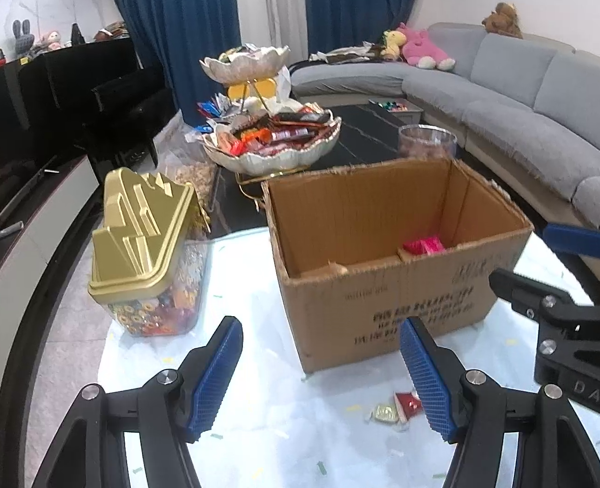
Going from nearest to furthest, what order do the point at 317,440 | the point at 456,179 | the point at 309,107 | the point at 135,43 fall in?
the point at 317,440 < the point at 456,179 < the point at 309,107 < the point at 135,43

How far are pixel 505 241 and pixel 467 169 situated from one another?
0.128 m

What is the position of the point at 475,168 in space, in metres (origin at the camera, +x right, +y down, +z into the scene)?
(0.922, -0.408, 1.278)

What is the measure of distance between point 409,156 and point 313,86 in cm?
159.7

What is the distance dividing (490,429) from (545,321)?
66 mm

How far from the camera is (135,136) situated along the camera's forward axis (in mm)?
1661

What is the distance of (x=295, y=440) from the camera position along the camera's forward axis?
232 mm

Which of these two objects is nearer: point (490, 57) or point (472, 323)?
point (472, 323)

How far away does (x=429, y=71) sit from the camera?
170.8 centimetres

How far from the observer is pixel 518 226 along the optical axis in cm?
22.1

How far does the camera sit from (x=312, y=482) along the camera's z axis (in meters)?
0.197

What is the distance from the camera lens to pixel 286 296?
19.5 cm

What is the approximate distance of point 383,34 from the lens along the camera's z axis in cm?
203.4

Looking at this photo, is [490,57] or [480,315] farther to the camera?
[490,57]

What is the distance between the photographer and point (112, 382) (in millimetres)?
283

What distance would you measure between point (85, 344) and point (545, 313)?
121.1 centimetres

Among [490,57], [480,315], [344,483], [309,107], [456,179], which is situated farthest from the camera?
[490,57]

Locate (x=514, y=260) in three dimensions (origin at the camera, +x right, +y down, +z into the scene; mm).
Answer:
(205, 16, 219)

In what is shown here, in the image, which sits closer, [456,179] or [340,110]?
[456,179]

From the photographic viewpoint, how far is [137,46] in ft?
6.109

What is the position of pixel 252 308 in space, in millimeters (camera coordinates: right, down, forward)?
(-62, 83, 362)

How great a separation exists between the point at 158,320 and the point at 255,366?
13.3 centimetres

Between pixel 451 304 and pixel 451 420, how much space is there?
21.0 cm
